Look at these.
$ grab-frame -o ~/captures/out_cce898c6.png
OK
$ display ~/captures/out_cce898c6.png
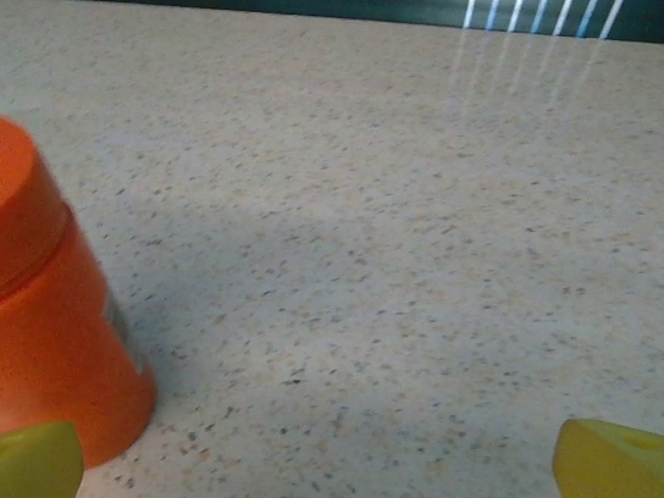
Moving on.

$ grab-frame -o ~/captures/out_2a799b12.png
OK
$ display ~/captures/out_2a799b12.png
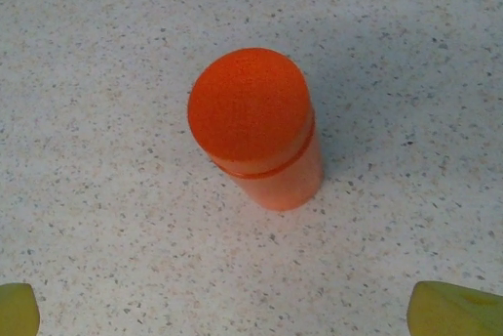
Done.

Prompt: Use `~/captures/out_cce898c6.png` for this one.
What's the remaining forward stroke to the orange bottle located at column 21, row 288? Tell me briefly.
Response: Approximately 0.9 inches.

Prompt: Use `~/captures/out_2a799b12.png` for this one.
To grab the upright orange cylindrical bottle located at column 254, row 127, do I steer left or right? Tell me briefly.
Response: I'm going with right.

